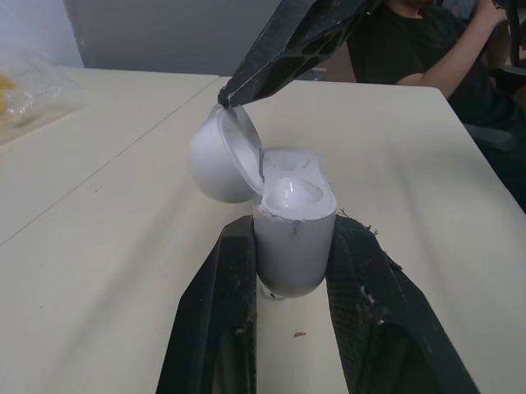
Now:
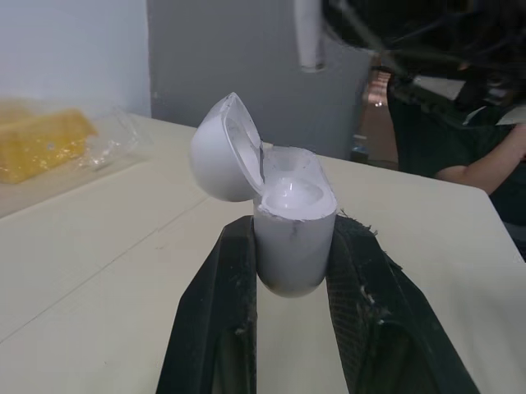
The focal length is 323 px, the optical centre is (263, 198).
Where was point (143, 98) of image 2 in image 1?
[68, 47]
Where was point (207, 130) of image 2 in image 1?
moved
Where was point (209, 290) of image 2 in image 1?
on the gripper
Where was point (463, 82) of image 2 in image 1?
out of view
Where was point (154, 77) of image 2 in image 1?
[76, 20]
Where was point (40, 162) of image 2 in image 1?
out of view
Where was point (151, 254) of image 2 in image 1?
[89, 199]
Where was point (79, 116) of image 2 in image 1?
out of view
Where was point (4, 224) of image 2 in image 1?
out of view
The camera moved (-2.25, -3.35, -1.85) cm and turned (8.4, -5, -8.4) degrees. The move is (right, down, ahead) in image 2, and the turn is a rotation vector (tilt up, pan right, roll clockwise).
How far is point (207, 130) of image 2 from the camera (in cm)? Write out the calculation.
Match in image 1: it moved, so can't triangulate
Depth by eye ~ 7.6 cm
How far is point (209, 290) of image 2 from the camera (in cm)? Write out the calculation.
Match in image 1: it moves with the camera, so can't triangulate
Depth by eye ~ 6.4 cm
